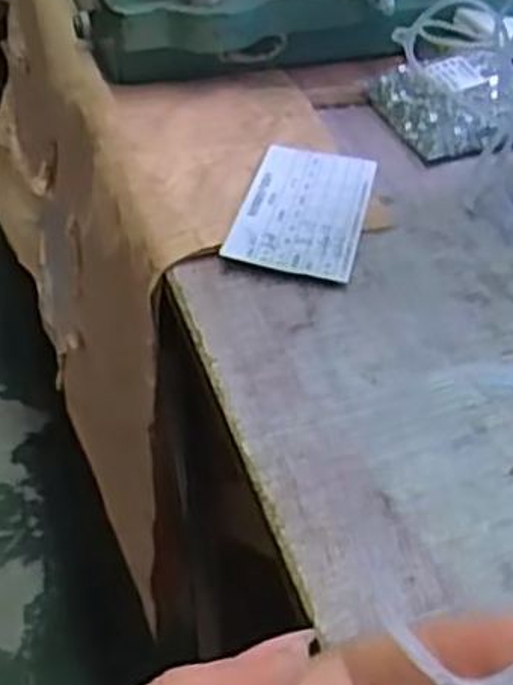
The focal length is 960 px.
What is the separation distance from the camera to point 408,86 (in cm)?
67.9

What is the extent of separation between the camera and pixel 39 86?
981 millimetres

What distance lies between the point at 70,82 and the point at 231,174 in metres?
0.206

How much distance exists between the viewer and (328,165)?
62.5cm

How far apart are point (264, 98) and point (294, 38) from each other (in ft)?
0.187

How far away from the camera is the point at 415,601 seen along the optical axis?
38.1cm

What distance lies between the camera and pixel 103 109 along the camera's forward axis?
67.7 cm

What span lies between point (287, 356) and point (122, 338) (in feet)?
0.983

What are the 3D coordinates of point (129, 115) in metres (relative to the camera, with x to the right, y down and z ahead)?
(-0.089, -0.160, 0.670)

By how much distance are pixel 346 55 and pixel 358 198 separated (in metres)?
0.212

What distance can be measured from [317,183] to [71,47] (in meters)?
0.263

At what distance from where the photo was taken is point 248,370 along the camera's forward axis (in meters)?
0.478

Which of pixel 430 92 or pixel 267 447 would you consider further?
pixel 430 92

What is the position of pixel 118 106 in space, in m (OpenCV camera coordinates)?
(-0.099, -0.170, 0.682)

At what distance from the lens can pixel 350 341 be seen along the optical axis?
496mm

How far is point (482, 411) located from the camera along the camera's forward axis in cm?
46.0

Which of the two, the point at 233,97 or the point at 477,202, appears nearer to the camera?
the point at 477,202

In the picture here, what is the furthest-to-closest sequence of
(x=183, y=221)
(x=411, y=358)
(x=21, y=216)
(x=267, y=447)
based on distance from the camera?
(x=21, y=216), (x=183, y=221), (x=411, y=358), (x=267, y=447)

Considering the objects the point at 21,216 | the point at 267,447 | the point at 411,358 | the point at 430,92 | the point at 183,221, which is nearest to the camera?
the point at 267,447

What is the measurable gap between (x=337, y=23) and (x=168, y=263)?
268 millimetres

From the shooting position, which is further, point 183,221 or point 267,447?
point 183,221

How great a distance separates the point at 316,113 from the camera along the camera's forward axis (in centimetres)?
68.4

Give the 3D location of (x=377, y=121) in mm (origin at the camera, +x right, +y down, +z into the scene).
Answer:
(88, -161, 684)
